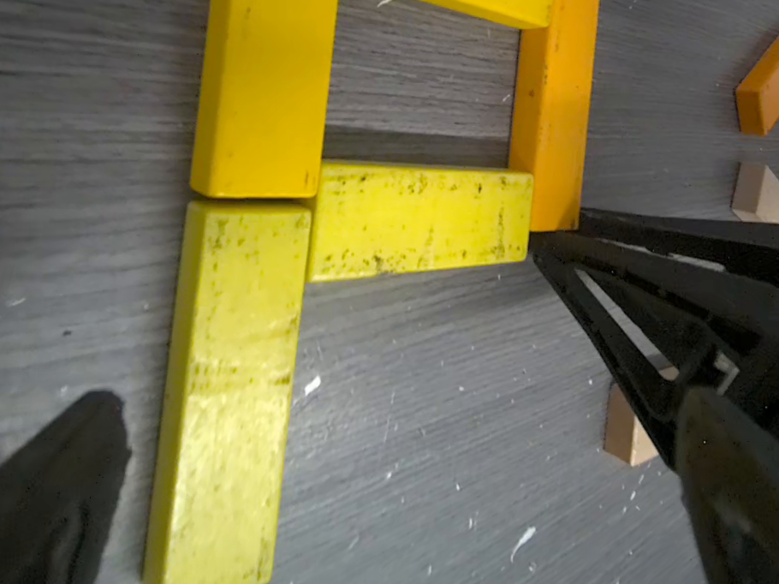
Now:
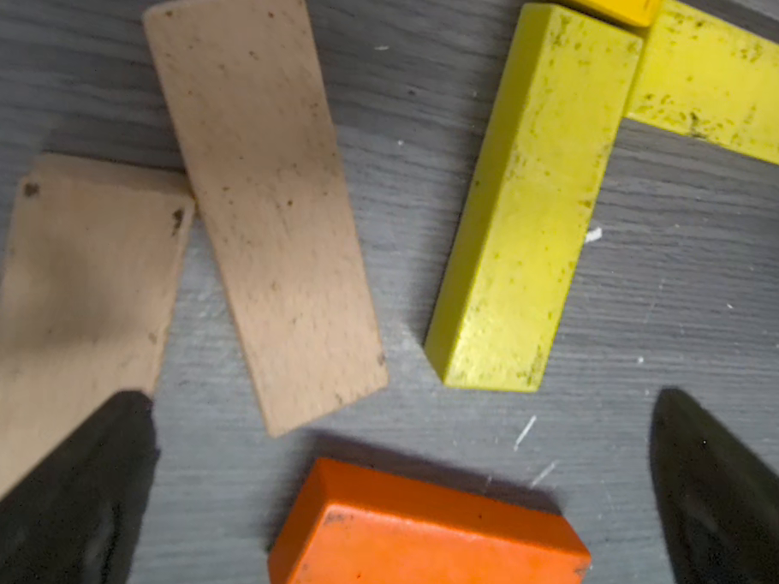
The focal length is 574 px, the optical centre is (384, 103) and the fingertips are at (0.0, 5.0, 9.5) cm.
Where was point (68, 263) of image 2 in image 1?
out of view
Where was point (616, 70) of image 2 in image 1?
[288, 248]
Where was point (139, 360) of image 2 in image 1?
out of view
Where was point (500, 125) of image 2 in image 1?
[180, 334]
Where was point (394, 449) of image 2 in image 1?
out of view
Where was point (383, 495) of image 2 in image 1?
out of view
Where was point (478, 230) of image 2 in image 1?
[172, 451]
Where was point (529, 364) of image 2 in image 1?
[255, 560]
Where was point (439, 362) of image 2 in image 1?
out of view
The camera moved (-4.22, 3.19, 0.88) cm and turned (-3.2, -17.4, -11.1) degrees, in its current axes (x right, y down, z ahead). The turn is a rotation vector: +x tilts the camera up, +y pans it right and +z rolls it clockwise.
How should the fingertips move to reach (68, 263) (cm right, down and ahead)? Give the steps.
Same point in image 1: out of view, so can't triangulate
Estimated depth ≈ 10.3 cm
Right of the camera ≈ -5.7 cm
Down from the camera ≈ 2.7 cm
Offset = (right, down, depth) - fingertips = (-5.7, 2.7, 10.3) - (0.0, 5.0, 9.5) = (-5.7, -2.3, 0.8) cm
Between the fingers? no
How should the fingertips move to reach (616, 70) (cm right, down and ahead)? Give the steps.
Same point in image 1: (288, 248)
Lens distortion: small
Without the rotation = (288, 248) rotated by (3.2, 17.4, 11.1) degrees = (440, 209)
Parallax in x = 440 - 616 = -176 px
Pixels from centre = 440 - 384 = 56 px
Depth = (focal length × move right - pixels from centre × move ahead) / parallax = (574 × (-4.22) - 56 × 0.88) / (-176) = (-2422.28 - 49.28) / (-176) = -2471.56 / (-176) = 14.0 cm
Right of the camera = (x - centre x) × depth / focal length = (616 - 384) × 14.0 / 574 = 5.7 cm
Down from the camera = (y - centre y) × depth / focal length = (70 - 103) × 14.0 / 574 = -0.8 cm
Offset = (right, down, depth) - fingertips = (5.7, -0.8, 14.0) - (0.0, 5.0, 9.5) = (5.7, -5.8, 4.5) cm
Between the fingers? no
